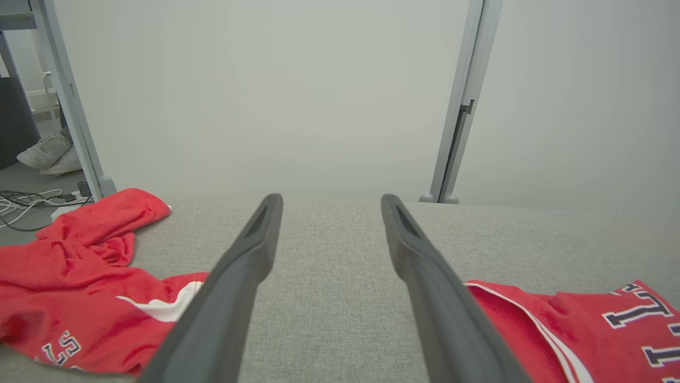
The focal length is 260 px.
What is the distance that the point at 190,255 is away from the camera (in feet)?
0.977

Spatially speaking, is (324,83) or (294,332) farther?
(324,83)

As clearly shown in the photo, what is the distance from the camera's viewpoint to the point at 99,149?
28.82 inches

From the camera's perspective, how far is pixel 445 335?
0.184ft

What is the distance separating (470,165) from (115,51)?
95.0 centimetres

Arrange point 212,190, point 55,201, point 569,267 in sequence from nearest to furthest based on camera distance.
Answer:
point 569,267, point 212,190, point 55,201

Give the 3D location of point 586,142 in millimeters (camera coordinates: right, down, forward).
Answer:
(635, -111, 646)

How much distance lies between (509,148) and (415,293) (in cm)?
74.1

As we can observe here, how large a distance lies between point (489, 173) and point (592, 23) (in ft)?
1.287

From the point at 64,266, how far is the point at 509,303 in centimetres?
40.5

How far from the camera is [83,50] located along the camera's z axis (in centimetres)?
61.2

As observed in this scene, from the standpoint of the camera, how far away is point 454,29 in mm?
560

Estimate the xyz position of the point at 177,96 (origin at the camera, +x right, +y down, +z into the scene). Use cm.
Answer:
(-41.3, -22.8, 65.3)

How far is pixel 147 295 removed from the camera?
0.231 meters

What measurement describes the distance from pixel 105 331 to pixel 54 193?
4.614ft

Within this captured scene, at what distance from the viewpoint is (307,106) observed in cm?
64.9

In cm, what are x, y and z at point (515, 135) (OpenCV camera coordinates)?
(44.6, -12.7, 65.2)

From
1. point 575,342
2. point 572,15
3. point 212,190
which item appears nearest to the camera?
point 575,342

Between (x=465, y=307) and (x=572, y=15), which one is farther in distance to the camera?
(x=572, y=15)

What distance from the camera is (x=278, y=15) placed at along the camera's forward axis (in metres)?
0.565

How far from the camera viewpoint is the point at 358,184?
735mm

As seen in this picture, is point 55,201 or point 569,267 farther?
point 55,201

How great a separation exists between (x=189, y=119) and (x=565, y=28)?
918 millimetres
